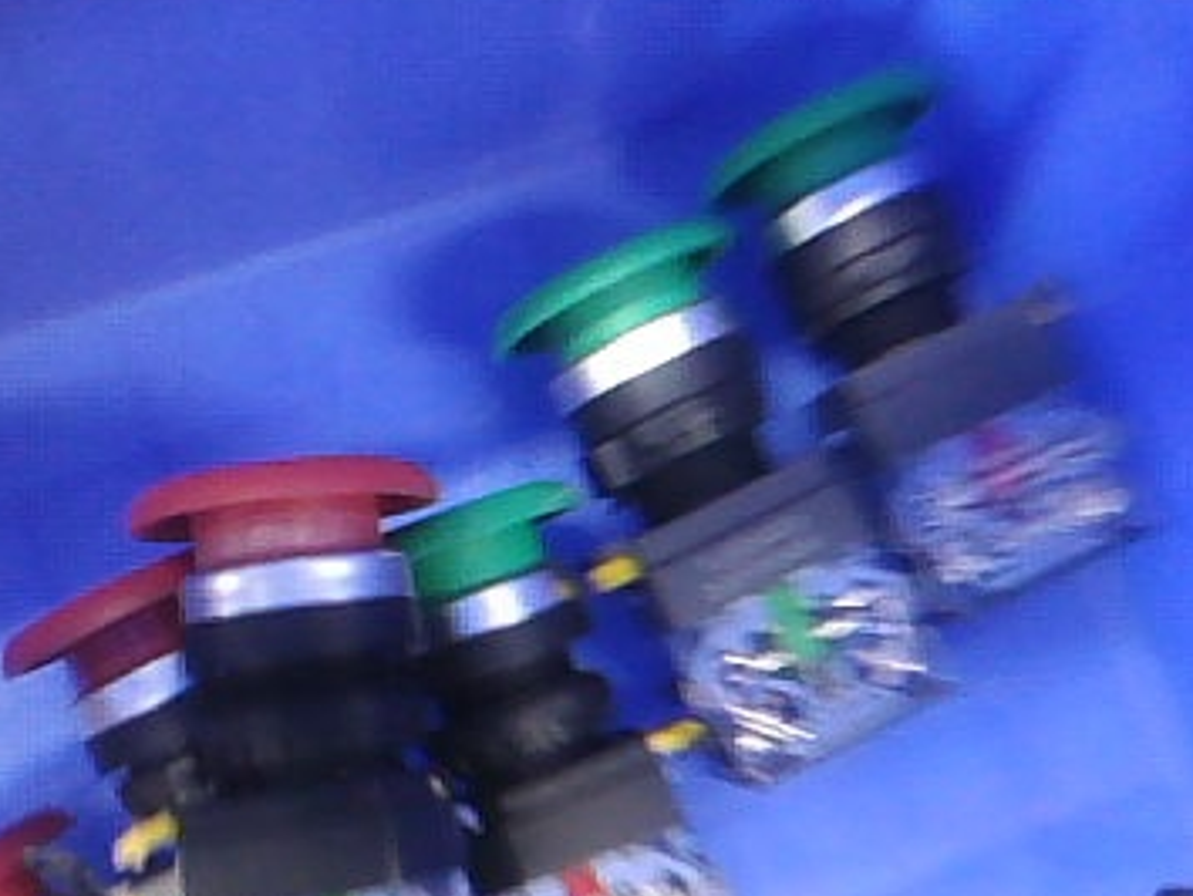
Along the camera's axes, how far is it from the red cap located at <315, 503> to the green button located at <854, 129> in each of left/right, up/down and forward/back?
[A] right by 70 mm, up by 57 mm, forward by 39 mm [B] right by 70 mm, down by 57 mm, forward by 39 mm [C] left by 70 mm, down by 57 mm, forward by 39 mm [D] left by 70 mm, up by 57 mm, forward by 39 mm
[A] right by 70 mm, up by 57 mm, forward by 39 mm
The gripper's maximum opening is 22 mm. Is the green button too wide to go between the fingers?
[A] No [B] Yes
[A] No
